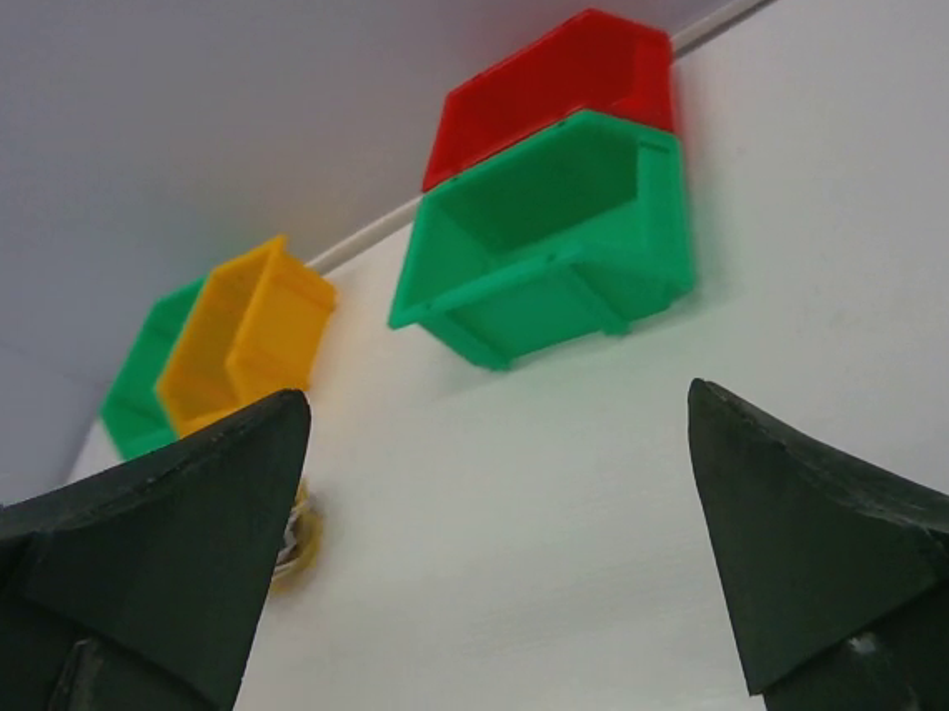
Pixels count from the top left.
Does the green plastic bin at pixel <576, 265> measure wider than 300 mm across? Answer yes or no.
No
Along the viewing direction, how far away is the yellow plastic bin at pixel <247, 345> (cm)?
Around 54.2 cm
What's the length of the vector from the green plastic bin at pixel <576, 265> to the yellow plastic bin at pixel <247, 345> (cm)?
Around 32.4 cm
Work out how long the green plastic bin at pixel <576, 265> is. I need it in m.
Around 0.184 m
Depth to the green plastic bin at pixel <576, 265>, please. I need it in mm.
Around 350 mm
